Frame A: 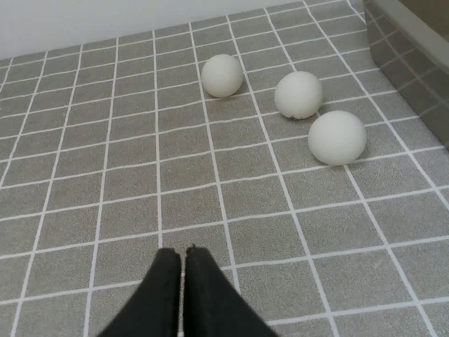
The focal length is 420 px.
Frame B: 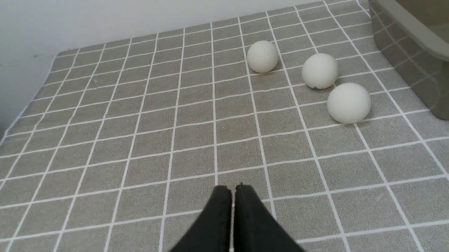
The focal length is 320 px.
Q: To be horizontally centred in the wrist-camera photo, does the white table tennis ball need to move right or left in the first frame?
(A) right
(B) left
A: (B) left
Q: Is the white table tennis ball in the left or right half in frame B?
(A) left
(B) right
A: (B) right
